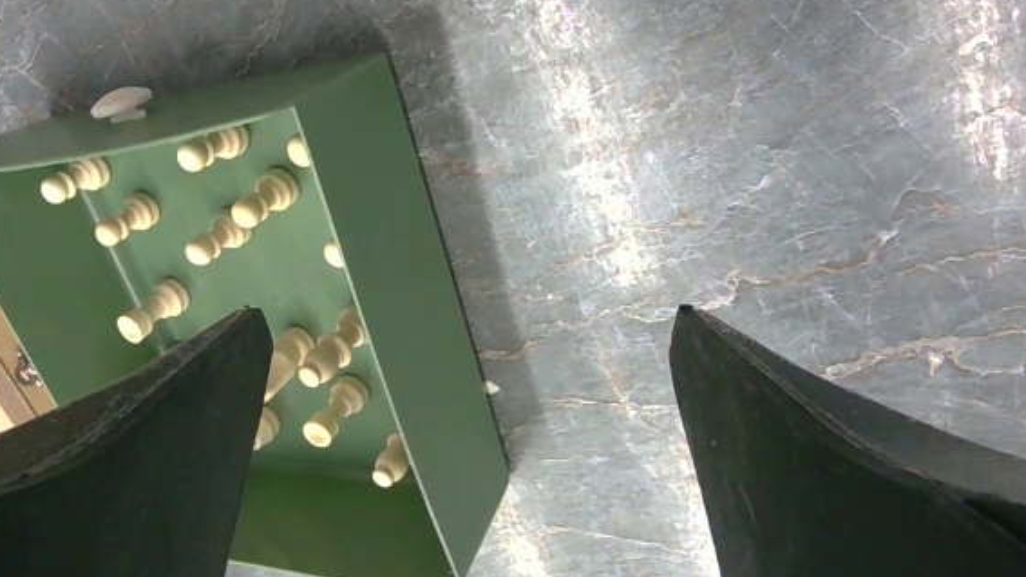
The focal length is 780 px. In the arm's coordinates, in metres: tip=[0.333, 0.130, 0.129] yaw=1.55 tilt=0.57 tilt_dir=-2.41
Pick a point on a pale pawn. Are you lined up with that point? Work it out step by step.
Pale pawn: at (350, 395)
Spot straight below the gripper: (621, 132)
Offset right in the image ≈ -0.108 m
Offset up in the image ≈ -0.132 m
Image right, in the arm's axes = (cos(yaw), sin(yaw)) = (cos(1.55), sin(1.55)) = (0.021, 1.000)
Image up, in the arm's axes = (-sin(yaw), cos(yaw)) = (-1.000, 0.021)
Move = offset right × image right + offset up × image up = -0.108 × (0.021, 1.000) + (-0.132) × (-1.000, 0.021) = (0.130, -0.111) m
Target = tip + move = (0.333, 0.130) + (0.130, -0.111) = (0.463, 0.019) m
Length of the move = √(0.130² + (-0.111)²) = 0.171 m
Lined up (within 0.02 m)? 0.171 ≥ 0.02, so no
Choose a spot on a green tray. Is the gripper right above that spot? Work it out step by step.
Green tray: at (393, 539)
Spot straight below the gripper: (621, 132)
Offset right in the image ≈ -0.074 m
Offset up in the image ≈ -0.178 m
Image right, in the arm's axes = (cos(yaw), sin(yaw)) = (cos(1.55), sin(1.55)) = (0.021, 1.000)
Image up, in the arm's axes = (-sin(yaw), cos(yaw)) = (-1.000, 0.021)
Move = offset right × image right + offset up × image up = -0.074 × (0.021, 1.000) + (-0.178) × (-1.000, 0.021) = (0.176, -0.078) m
Target = tip + move = (0.333, 0.130) + (0.176, -0.078) = (0.509, 0.052) m
Length of the move = √(0.176² + (-0.078)²) = 0.193 m
Lined up (within 0.02 m)? 0.193 ≥ 0.02, so no
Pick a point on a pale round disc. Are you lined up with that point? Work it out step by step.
Pale round disc: at (122, 102)
Spot straight below the gripper: (621, 132)
Offset right in the image ≈ -0.164 m
Offset up in the image ≈ 0.004 m
Image right, in the arm's axes = (cos(yaw), sin(yaw)) = (cos(1.55), sin(1.55)) = (0.021, 1.000)
Image up, in the arm's axes = (-sin(yaw), cos(yaw)) = (-1.000, 0.021)
Move = offset right × image right + offset up × image up = -0.164 × (0.021, 1.000) + 0.004 × (-1.000, 0.021) = (-0.007, -0.164) m
Target = tip + move = (0.333, 0.130) + (-0.007, -0.164) = (0.326, -0.034) m
Length of the move = √((-0.007)² + (-0.164)²) = 0.164 m
Lined up (within 0.02 m)? 0.164 ≥ 0.02, so no
